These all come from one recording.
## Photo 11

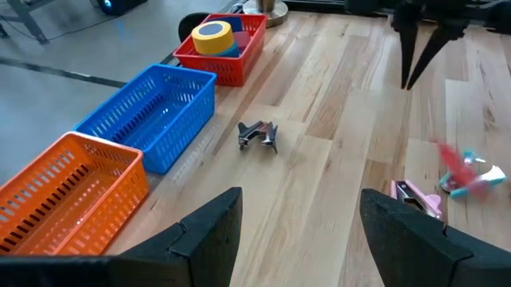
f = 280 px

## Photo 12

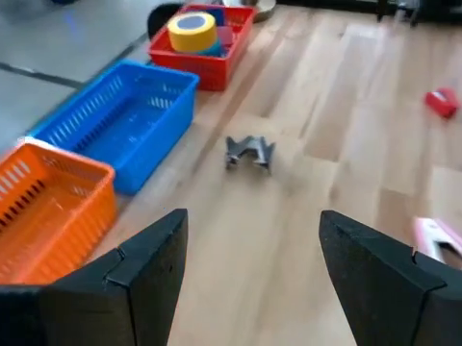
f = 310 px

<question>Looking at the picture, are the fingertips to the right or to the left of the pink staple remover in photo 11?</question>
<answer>left</answer>
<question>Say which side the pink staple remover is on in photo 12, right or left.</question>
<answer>right</answer>
